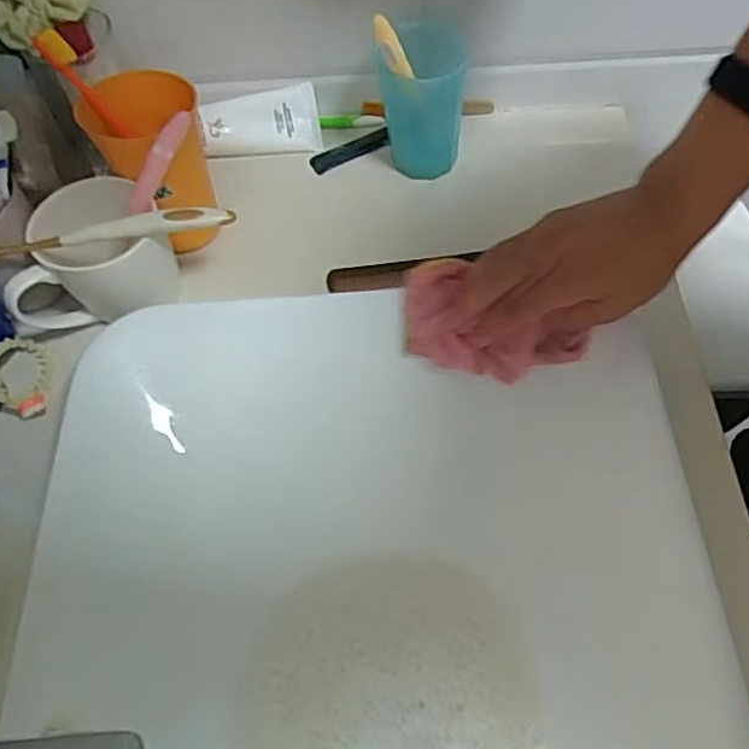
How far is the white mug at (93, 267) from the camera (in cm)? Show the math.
Edge pixels: (4, 287), (180, 286)
Real span ≈ 13.3 cm
Apparent span = √((180 - 4)² + (287 - 286)²) = 176 px
Focal length ≈ 690 px
Distance = focal length · real span / apparent span = 690 · 13.3 / 176 = 52.1 cm
